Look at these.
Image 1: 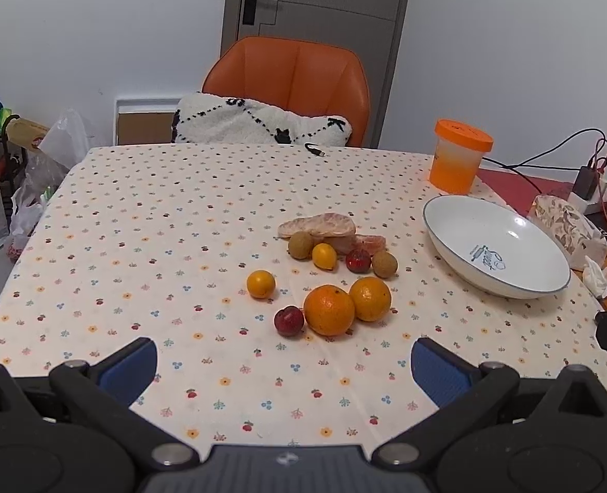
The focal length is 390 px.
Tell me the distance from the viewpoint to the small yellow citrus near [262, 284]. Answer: ~0.334 m.
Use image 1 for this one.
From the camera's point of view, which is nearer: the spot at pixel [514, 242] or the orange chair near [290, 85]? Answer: The spot at pixel [514, 242].
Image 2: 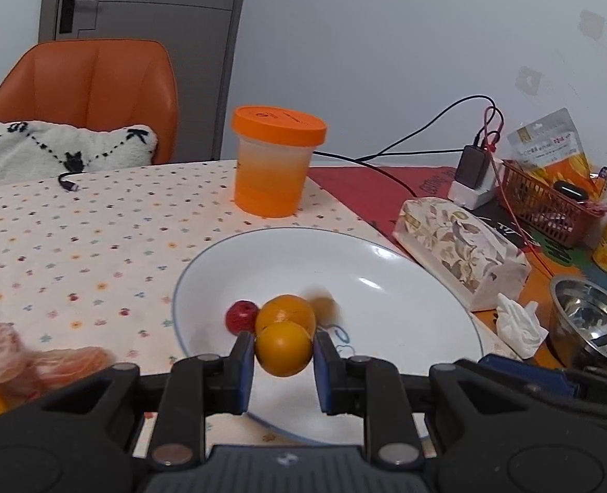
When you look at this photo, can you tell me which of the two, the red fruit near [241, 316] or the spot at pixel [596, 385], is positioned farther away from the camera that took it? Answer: The red fruit near [241, 316].
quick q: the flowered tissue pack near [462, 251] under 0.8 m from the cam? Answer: Yep.
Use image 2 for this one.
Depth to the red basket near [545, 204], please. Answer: ~0.587 m.
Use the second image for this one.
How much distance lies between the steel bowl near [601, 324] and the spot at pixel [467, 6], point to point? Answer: ~0.779 m.
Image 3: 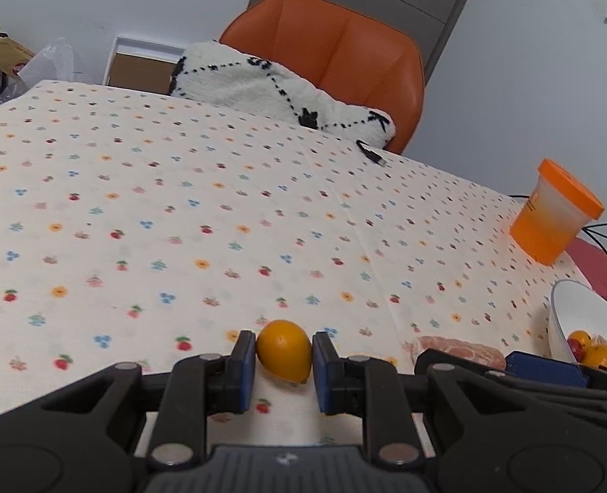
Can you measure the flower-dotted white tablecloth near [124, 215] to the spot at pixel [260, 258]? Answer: ~0.089 m.
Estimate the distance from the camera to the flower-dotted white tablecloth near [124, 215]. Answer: ~0.218 m.
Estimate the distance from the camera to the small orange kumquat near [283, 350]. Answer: ~0.151 m.
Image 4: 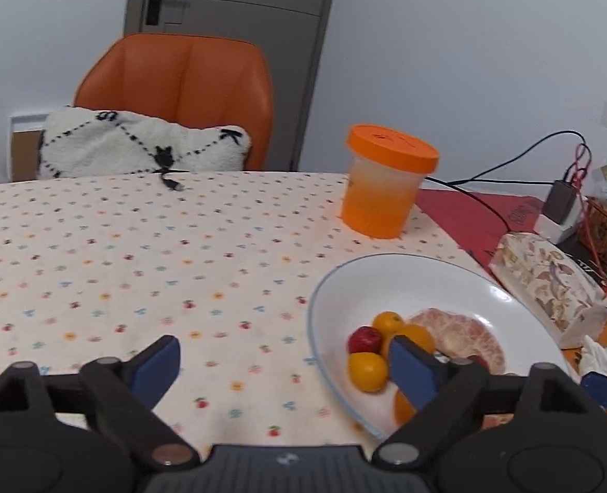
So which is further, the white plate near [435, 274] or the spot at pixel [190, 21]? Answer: The spot at pixel [190, 21].
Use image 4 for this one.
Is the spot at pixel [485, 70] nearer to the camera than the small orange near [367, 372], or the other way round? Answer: The small orange near [367, 372].
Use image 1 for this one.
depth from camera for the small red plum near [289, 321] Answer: ~0.301 m.
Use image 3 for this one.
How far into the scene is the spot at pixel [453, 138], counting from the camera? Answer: ~1.472 m.
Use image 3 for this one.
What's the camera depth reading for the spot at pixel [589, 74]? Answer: ~0.857 m.
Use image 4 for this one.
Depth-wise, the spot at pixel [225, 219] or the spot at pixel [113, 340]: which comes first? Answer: The spot at pixel [113, 340].
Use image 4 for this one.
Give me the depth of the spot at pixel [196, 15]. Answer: ~1.346 m.
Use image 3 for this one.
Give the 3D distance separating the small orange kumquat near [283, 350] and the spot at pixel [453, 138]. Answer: ~1.542 m.
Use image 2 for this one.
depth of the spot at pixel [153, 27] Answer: ~1.359 m.
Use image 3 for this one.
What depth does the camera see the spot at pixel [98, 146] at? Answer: ~0.264 m.
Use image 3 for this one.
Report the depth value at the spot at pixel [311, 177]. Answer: ~0.346 m.
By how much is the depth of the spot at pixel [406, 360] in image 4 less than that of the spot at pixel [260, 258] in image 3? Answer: 0.105 m.
